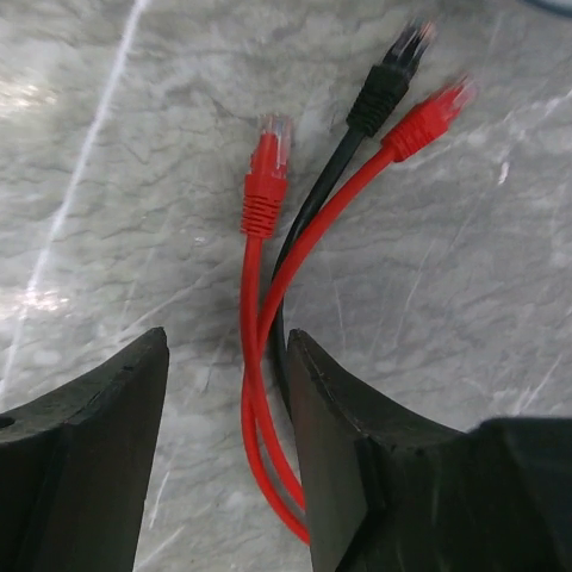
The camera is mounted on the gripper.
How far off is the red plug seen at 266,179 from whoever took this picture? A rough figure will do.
16 centimetres
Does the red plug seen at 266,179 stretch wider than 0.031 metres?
No
